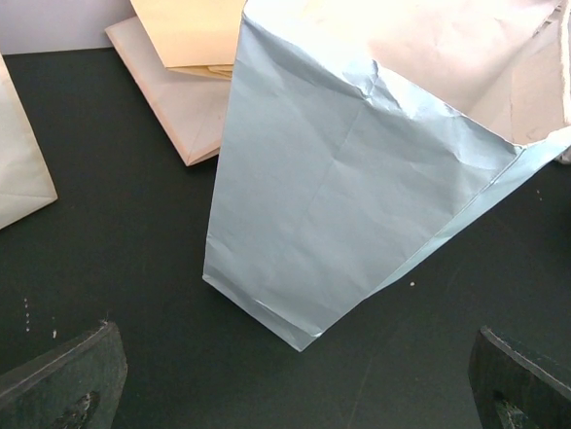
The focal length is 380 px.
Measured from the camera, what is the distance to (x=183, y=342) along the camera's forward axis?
32.2cm

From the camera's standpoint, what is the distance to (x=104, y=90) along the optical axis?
19.50 inches

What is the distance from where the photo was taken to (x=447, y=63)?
308mm

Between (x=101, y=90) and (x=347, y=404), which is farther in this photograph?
(x=101, y=90)

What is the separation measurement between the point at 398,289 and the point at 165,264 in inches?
9.23

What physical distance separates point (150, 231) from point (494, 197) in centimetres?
31.9

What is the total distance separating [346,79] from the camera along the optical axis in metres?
0.136

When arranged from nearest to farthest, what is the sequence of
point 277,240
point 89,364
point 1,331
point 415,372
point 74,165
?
point 89,364
point 277,240
point 1,331
point 415,372
point 74,165

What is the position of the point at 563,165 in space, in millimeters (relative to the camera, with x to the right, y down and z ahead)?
(442, -77, 589)

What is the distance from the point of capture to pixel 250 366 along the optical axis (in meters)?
0.320

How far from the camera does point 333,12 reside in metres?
0.265

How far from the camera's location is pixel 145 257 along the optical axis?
0.363 meters

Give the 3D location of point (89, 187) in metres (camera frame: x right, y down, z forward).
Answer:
(-0.204, -0.028, 0.400)

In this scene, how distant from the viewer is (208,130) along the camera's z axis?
450mm

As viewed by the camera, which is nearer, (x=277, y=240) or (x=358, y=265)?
(x=358, y=265)

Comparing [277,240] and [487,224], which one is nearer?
[277,240]

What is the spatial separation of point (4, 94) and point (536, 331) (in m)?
0.530

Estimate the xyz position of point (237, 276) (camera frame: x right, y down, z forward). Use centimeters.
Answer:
(-3.7, 4.8, 29.6)

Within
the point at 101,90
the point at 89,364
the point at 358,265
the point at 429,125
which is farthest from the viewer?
the point at 101,90

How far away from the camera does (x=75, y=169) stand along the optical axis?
0.411 m

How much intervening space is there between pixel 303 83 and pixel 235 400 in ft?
0.838

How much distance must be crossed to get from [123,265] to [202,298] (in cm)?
8.0
